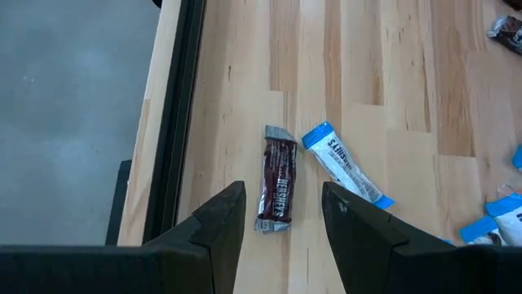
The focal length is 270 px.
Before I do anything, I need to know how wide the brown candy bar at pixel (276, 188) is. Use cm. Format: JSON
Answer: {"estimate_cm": 2.7}
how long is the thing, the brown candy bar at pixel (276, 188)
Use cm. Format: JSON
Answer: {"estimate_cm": 8.8}
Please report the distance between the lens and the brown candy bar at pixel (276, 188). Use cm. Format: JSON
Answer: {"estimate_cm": 21.9}
